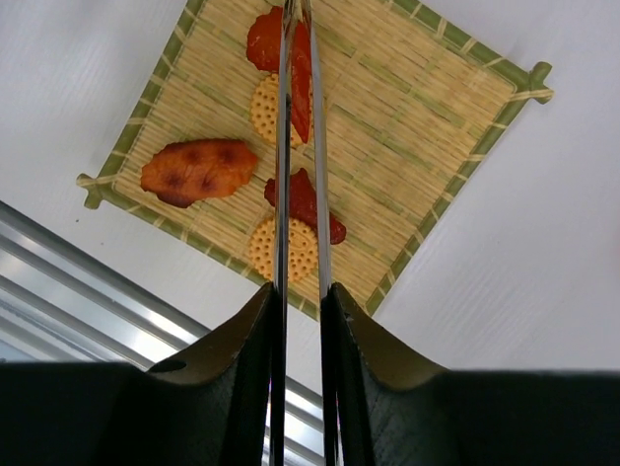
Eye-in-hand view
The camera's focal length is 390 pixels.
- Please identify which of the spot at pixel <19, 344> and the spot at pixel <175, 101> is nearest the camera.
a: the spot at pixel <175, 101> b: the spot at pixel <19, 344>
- a: the spot at pixel <175, 101>
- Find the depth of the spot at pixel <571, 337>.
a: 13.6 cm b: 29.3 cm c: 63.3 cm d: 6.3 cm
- b: 29.3 cm
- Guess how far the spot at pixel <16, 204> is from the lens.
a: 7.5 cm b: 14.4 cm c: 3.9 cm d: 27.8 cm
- d: 27.8 cm
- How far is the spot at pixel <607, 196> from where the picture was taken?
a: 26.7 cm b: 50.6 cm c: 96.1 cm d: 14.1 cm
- a: 26.7 cm
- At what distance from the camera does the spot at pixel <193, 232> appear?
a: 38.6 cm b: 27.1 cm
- b: 27.1 cm
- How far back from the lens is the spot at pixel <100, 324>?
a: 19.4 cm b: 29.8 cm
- b: 29.8 cm
